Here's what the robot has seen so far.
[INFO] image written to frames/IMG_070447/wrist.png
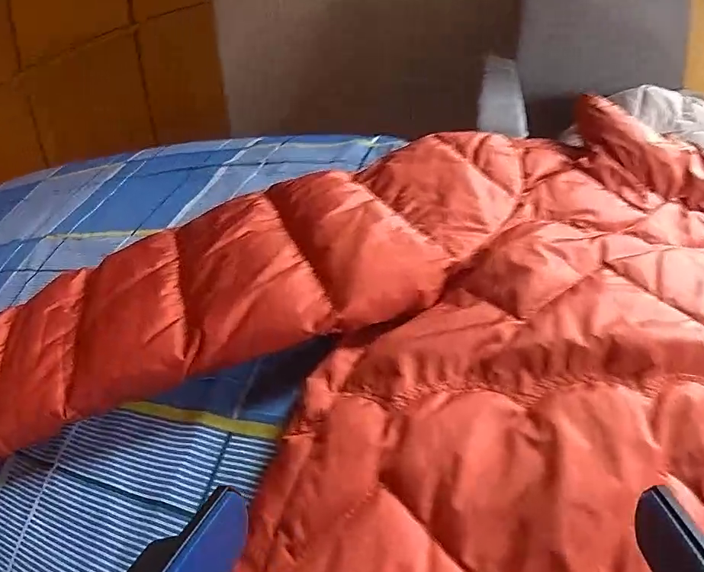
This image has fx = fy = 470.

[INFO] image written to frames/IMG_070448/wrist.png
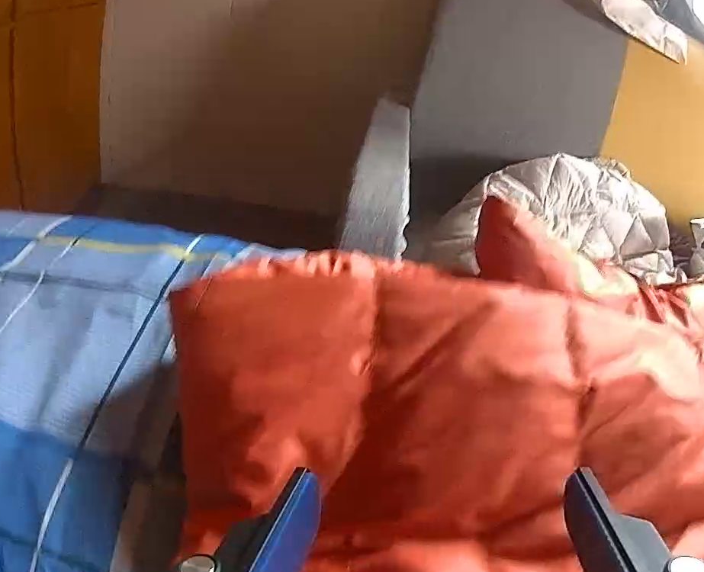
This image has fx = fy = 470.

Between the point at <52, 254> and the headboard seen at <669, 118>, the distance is 98.4 cm.
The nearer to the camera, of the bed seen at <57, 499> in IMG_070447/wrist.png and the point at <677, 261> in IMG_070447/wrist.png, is the bed seen at <57, 499> in IMG_070447/wrist.png.
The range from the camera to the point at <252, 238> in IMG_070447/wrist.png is 25.1 cm.
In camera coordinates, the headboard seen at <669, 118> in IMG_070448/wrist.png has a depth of 73.8 cm.
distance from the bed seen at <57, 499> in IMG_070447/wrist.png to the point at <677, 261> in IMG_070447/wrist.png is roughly 34.9 cm
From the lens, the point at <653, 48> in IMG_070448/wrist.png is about 69.9 cm away.
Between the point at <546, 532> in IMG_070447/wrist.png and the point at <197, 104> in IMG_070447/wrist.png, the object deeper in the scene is the point at <197, 104> in IMG_070447/wrist.png.
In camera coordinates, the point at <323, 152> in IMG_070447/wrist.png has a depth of 41.9 cm.
